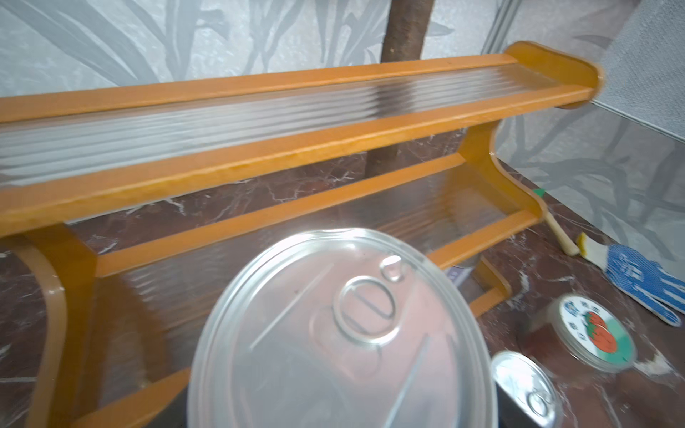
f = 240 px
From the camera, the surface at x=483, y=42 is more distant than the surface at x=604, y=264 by 21.3 cm.
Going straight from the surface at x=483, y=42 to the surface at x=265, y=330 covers 88.7 cm.
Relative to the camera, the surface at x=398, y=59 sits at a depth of 32.2 cm.
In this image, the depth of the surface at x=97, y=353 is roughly 17.6 cm.
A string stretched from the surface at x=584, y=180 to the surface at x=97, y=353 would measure 90.7 cm.
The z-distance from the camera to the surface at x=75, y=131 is 12.9 cm.
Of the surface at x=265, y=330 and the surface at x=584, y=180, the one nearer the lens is the surface at x=265, y=330.
